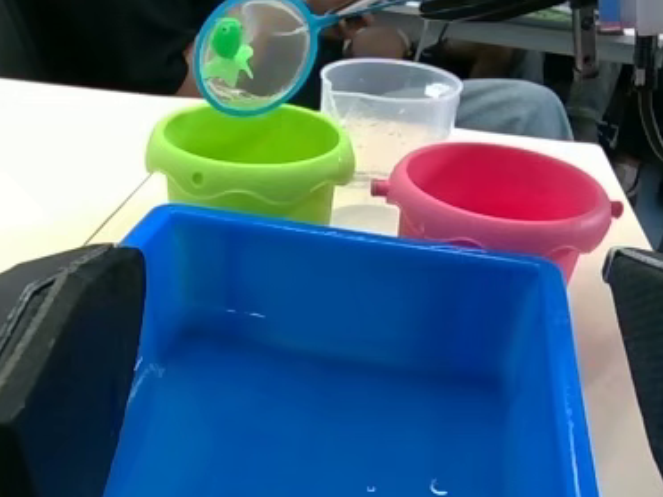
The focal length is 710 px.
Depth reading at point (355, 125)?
About 445 mm.
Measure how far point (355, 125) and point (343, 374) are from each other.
About 174 mm.
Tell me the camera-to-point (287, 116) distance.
About 440 mm.
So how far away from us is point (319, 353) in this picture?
About 349 mm.
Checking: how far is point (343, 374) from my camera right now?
About 340 mm.
